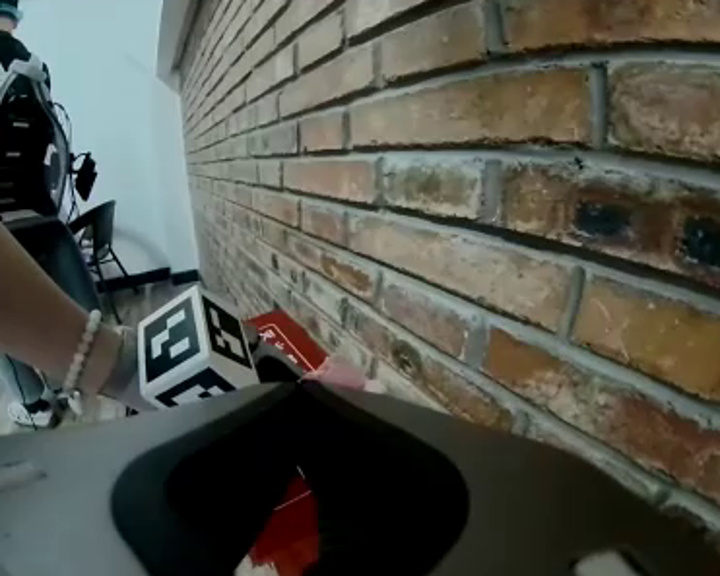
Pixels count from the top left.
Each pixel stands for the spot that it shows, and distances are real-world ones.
<question>Find the distance between point [74, 119] and point [253, 353].</question>
<answer>212.2 centimeters.</answer>
<question>Find the distance between point [416, 383] and point [292, 235].</question>
<answer>30.6 centimeters.</answer>
<question>Find the distance between point [381, 286] and point [231, 375].</question>
<answer>19.1 centimeters.</answer>
<question>please estimate depth for point [292, 235]</question>
<answer>48.1 centimeters.</answer>
<question>Work out how far point [253, 353] is from the camera's viewpoint.</question>
<answer>28.1 centimeters.</answer>
<question>depth from camera for point [416, 383]</question>
<answer>32.1 centimeters.</answer>
<question>Given point [231, 375] and point [74, 119], return the one farther from the camera.</question>
<answer>Point [74, 119].</answer>
<question>What depth does the camera see point [381, 286] at?</question>
<answer>32.8 centimeters.</answer>
